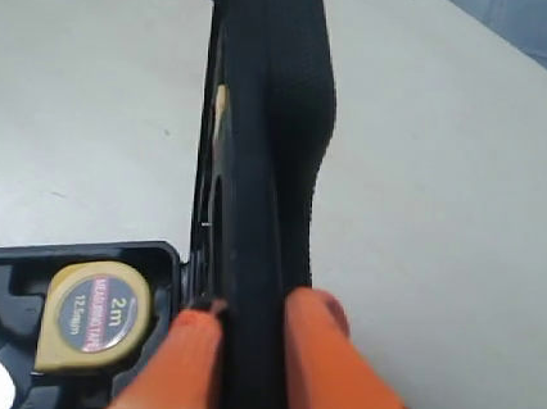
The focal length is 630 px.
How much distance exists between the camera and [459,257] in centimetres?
38.2

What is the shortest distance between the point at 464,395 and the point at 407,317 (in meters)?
0.049

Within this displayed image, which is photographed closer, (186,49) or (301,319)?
(301,319)

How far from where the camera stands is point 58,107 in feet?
1.423

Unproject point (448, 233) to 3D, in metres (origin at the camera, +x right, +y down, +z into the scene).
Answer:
(0.107, 0.018, 0.390)

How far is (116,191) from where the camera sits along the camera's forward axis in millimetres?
399

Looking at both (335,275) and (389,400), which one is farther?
(335,275)

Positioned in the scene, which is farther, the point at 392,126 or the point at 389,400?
the point at 392,126

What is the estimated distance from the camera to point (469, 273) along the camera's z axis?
0.377 m

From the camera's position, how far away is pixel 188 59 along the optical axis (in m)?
0.458

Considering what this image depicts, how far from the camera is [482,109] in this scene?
441mm

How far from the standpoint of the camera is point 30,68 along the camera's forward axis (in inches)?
17.74

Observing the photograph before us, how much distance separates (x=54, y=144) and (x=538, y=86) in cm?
33.8

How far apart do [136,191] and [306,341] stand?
12.45 inches

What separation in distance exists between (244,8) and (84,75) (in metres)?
0.349

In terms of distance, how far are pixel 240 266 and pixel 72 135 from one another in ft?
1.132

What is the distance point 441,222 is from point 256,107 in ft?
0.969

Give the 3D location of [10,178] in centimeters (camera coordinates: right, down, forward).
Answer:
(-16.8, -1.7, 40.3)

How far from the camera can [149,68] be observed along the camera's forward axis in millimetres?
454

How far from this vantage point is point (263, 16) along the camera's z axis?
5.09 inches

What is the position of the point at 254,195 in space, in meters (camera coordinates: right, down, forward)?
(-0.003, -0.002, 0.113)
